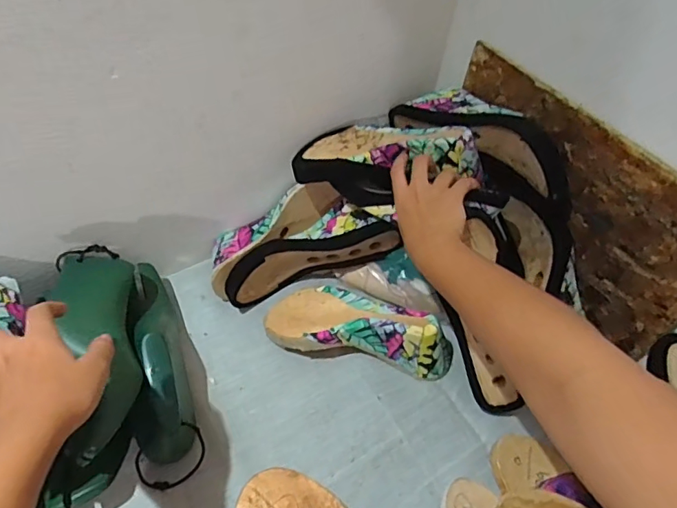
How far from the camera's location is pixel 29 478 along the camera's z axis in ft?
0.92

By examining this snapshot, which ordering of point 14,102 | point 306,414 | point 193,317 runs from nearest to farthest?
1. point 14,102
2. point 306,414
3. point 193,317

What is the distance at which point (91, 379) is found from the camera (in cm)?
34.6

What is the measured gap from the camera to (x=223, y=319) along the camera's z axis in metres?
0.64

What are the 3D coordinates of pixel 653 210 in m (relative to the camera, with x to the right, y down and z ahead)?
(0.321, -0.044, 0.506)

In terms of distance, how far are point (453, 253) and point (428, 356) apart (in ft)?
0.62

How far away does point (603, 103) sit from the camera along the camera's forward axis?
0.55m

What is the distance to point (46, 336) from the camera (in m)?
0.36

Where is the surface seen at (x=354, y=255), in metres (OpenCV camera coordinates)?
(0.021, 0.002, 0.639)

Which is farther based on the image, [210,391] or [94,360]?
[210,391]

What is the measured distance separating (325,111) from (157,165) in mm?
234

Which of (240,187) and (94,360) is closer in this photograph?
(94,360)

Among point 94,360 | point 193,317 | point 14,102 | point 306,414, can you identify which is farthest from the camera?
point 193,317

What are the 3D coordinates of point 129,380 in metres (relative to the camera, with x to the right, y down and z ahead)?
(-0.201, 0.121, 0.478)

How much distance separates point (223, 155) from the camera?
23.69 inches

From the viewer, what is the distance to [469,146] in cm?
58.5

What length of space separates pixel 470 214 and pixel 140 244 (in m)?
0.40

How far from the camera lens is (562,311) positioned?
12.83 inches

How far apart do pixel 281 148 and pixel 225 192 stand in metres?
0.09

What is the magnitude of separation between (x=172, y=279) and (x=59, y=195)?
201 millimetres

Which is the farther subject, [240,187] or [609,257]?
[240,187]

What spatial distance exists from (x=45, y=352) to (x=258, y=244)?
32.2 centimetres

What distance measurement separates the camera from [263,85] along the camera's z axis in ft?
1.90
